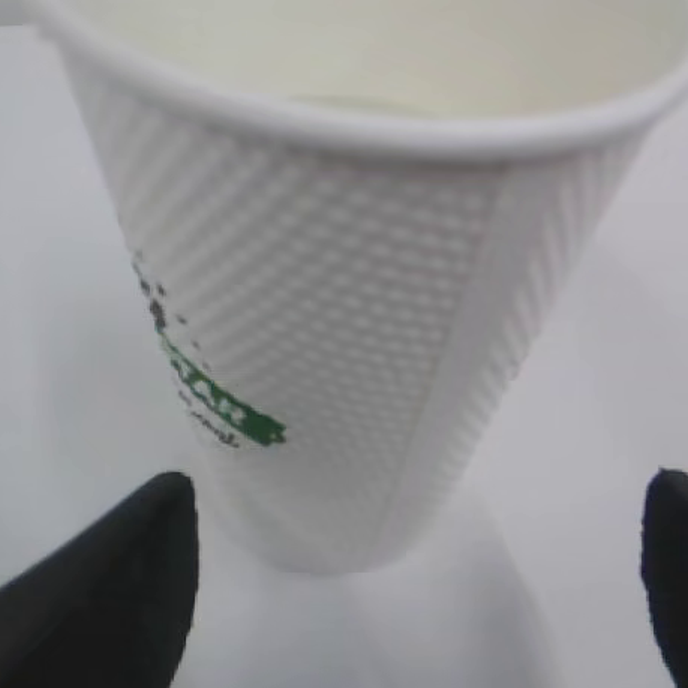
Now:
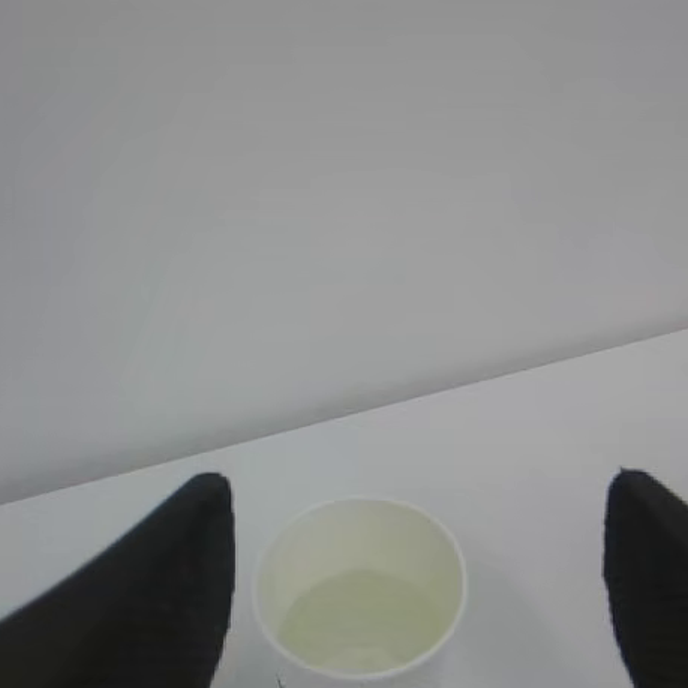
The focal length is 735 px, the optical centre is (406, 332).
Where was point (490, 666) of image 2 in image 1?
[609, 329]
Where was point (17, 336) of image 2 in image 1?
out of view
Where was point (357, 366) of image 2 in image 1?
out of view
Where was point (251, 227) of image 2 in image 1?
out of view
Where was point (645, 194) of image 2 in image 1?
out of view
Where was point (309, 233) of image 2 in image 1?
out of view
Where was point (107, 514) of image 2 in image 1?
out of view
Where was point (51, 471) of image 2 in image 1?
out of view
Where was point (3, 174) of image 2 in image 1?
out of view
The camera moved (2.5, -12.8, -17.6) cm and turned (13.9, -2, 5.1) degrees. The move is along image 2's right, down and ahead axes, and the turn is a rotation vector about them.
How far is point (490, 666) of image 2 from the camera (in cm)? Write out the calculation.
Same point in image 1: (609, 329)
Lens distortion: small
Without the rotation = (609, 329) rotated by (-13.9, 2, -5.1) degrees = (650, 491)
Disparity in y = 491 − 666 = -175 px
Pixels from centre = 491 − 332 = 159 px
Depth = (focal length × move down − pixels from centre × move ahead) ÷ disparity = (735 × (-12.8) − 159 × (-17.6)) ÷ (-175) = (-9408 − (-2798.4)) ÷ (-175) = -6609.6 ÷ (-175) = 37.8 cm
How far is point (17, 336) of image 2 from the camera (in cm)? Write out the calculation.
Same point in image 1: out of view, so can't triangulate
Depth by eye ≈ 44.7 cm
